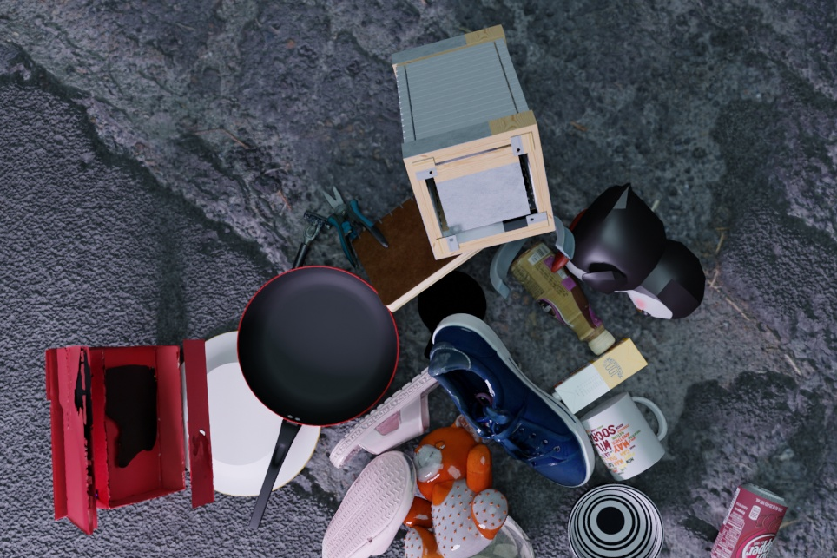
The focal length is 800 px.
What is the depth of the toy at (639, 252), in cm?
100.5
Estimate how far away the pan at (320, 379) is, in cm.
104.7
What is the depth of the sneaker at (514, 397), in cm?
97.9
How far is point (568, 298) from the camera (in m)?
1.021
